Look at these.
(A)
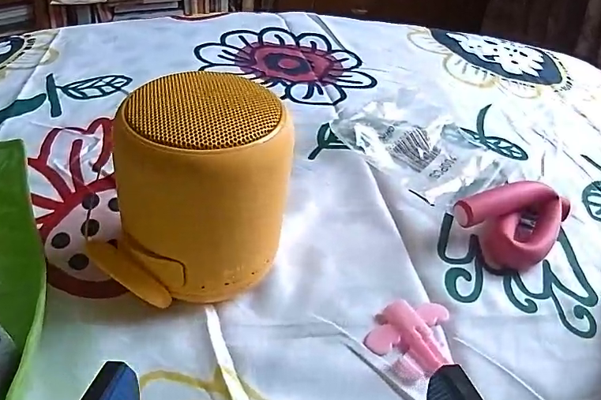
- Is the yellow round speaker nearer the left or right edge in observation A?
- left
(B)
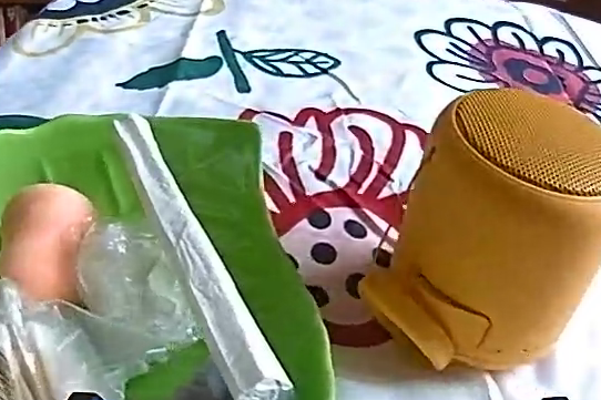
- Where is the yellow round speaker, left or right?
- right
